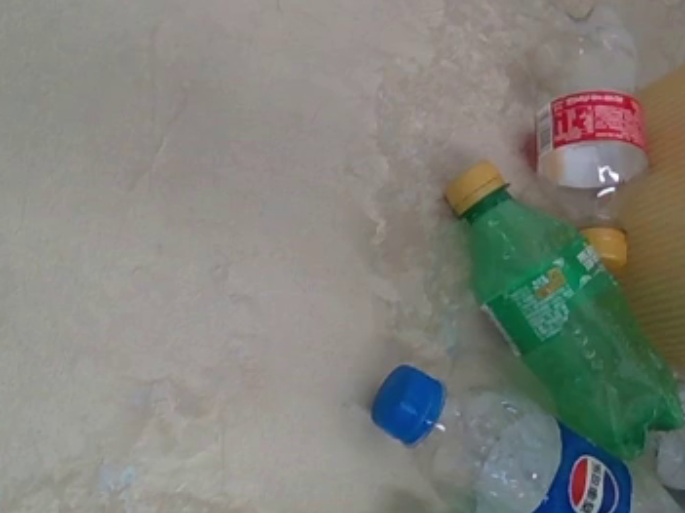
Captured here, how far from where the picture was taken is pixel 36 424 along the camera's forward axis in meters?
0.271

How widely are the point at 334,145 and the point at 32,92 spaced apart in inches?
5.63

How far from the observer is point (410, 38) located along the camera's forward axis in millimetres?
428

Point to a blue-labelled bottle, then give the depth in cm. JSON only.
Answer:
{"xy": [539, 476], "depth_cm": 32.2}

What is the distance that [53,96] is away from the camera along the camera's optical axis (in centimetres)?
30.5

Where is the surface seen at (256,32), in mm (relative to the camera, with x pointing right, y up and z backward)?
(-42, 111, -370)

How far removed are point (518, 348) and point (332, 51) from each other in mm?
179

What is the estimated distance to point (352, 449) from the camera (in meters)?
0.337

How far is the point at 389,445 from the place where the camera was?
348 millimetres

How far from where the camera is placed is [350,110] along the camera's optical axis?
38.9 centimetres

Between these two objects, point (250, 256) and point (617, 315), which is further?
point (617, 315)

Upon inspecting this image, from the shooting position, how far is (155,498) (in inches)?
11.28

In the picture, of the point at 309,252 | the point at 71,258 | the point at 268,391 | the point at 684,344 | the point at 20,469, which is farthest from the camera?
the point at 684,344

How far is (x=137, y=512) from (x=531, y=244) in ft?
0.704

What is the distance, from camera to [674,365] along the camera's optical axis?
0.419 meters

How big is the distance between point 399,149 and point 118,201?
0.511 feet

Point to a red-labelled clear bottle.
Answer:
(592, 123)

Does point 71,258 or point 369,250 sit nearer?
point 71,258

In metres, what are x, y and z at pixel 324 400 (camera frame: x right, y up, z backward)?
(-0.008, -0.063, -0.337)
